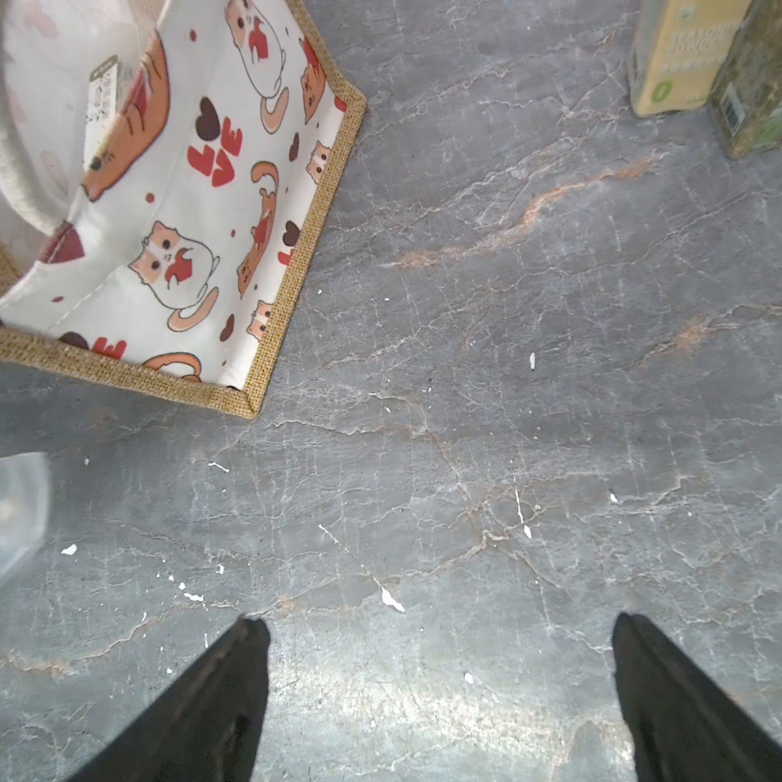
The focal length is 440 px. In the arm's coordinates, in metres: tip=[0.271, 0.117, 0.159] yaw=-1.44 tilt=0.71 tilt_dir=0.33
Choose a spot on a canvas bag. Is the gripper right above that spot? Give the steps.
Canvas bag: at (213, 180)
Spot straight below the gripper: (490, 554)
Error right in the image ≈ -0.116 m
Error up in the image ≈ 0.160 m
Image right, in the arm's axes = (cos(yaw), sin(yaw)) = (cos(-1.44), sin(-1.44)) = (0.130, -0.991)
Image up, in the arm's axes = (-sin(yaw), cos(yaw)) = (0.991, 0.130)
Move = error right × image right + error up × image up = -0.116 × (0.130, -0.991) + 0.160 × (0.991, 0.130) = (0.143, 0.136) m
Target = tip + move = (0.271, 0.117) + (0.143, 0.136) = (0.414, 0.253) m
Distance to move = √(0.143² + 0.136²) = 0.197 m
Lined up (within 0.02 m)? 0.197 ≥ 0.02, so no
